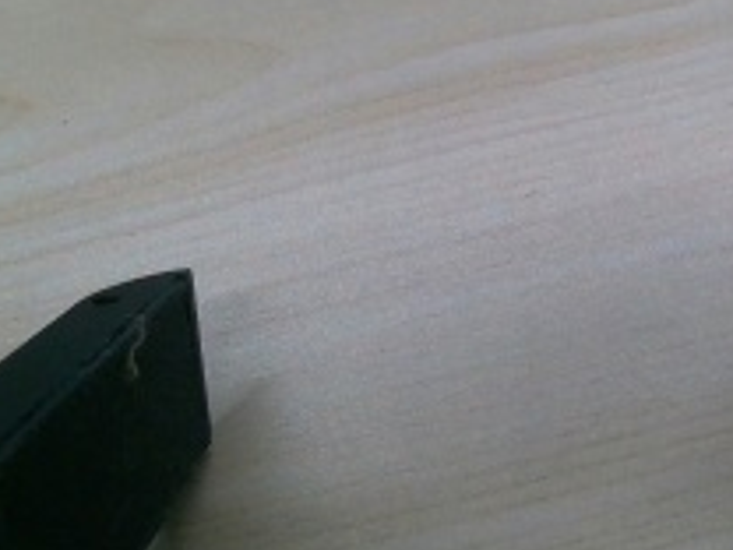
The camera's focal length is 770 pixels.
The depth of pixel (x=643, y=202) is 4.5 inches.
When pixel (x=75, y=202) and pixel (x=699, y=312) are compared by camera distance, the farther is pixel (x=75, y=202).
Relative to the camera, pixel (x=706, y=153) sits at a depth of 4.6 inches.
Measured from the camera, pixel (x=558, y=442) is 4.1 inches away.
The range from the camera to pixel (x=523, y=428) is 4.1 inches.
